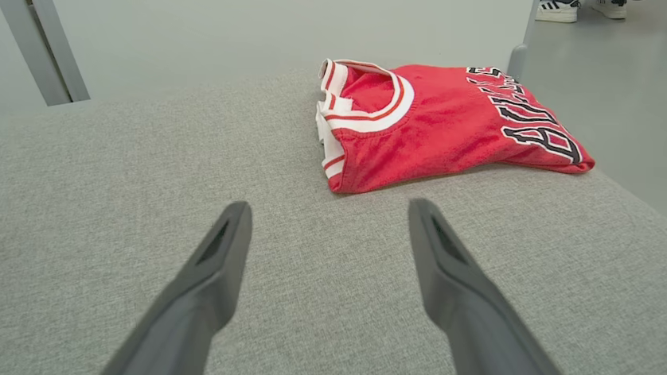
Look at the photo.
In camera coordinates, point <154, 357> has a depth of 6.3 centimeters.
Point <111, 295> appears at a camera distance of 21.3 centimeters.
Between point <218, 75> and point <358, 297>, the distance is 67.0 centimeters.
